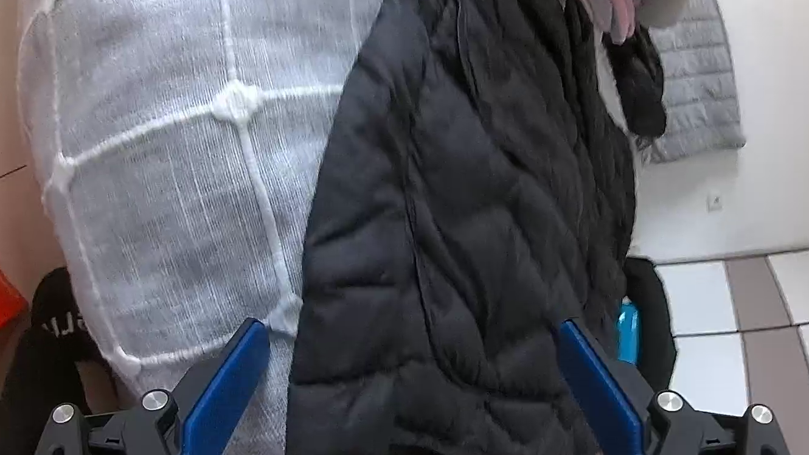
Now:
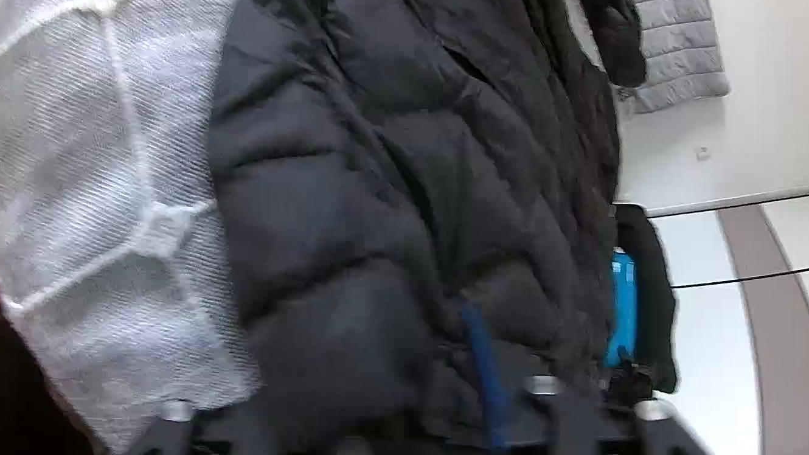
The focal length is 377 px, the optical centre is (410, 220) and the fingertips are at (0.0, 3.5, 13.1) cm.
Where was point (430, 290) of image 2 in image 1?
[467, 361]
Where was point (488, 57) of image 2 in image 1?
[531, 147]
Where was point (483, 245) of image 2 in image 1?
[517, 315]
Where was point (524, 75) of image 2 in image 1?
[557, 158]
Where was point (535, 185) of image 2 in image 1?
[559, 260]
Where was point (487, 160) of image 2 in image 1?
[524, 245]
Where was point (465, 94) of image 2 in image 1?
[512, 191]
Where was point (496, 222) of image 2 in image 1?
[527, 296]
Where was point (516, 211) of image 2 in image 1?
[543, 286]
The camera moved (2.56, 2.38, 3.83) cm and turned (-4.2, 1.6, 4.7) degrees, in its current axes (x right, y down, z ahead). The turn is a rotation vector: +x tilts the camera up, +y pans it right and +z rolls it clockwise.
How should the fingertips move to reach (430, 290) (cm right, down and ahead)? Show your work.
Match in image 1: (467, 361)
Lens distortion: too large to triangulate
Estimated depth ≈ 13.0 cm
Right of the camera = (x - centre x) * depth / focal length = (430 - 410) * 13.0 / 377 = 0.7 cm
Down from the camera = (y - centre y) * depth / focal length = (290 - 220) * 13.0 / 377 = 2.4 cm
Offset = (right, down, depth) - fingertips = (0.7, 2.4, 13.0) - (0.0, 3.5, 13.1) = (0.7, -1.1, -0.1) cm
If I closed now, would that point be between the fingertips? maybe
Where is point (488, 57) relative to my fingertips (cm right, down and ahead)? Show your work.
Match in image 1: (531, 147)
Lens distortion: too large to triangulate
Estimated depth ≈ 19.7 cm
Right of the camera ≈ 4.4 cm
Down from the camera ≈ -9.3 cm
Offset = (right, down, depth) - fingertips = (4.4, -9.3, 19.7) - (0.0, 3.5, 13.1) = (4.4, -12.8, 6.6) cm
If I closed now, would that point be between the fingertips? no
